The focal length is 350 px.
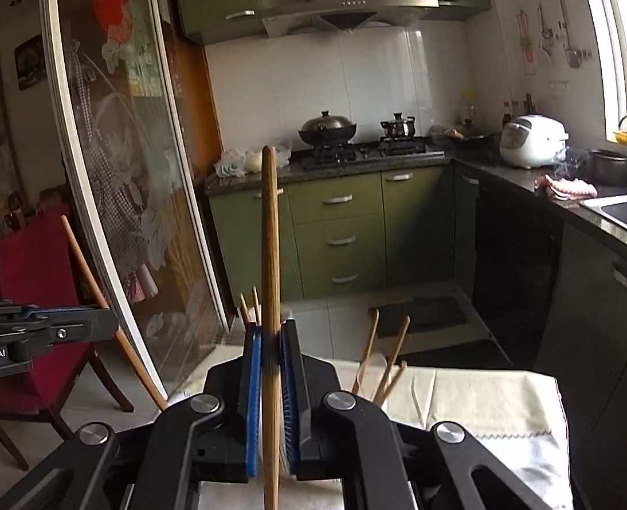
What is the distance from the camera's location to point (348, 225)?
70.63 inches

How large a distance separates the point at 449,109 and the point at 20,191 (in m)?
3.353

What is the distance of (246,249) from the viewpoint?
1.827 meters

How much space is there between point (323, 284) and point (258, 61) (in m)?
1.397

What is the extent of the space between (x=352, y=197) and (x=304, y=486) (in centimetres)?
149.8

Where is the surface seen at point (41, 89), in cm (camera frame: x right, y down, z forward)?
(-199.0, -126.4, 184.4)

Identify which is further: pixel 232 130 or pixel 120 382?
pixel 232 130

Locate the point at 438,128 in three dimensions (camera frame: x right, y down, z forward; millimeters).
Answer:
(810, -785, 2039)

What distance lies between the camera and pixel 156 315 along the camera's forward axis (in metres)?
1.080

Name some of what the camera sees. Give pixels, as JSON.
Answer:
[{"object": "lighter chopstick", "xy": [269, 238]}]

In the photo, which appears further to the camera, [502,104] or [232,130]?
[232,130]

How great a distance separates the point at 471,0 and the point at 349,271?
1.723m

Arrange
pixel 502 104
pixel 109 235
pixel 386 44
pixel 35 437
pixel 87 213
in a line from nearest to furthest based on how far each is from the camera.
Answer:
pixel 87 213 → pixel 109 235 → pixel 35 437 → pixel 502 104 → pixel 386 44

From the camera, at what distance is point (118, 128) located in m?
0.924

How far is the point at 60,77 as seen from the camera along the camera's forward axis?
1.952 feet

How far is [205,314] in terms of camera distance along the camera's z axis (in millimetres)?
1568

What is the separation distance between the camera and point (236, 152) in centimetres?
186.2

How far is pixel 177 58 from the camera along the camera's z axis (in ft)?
5.018
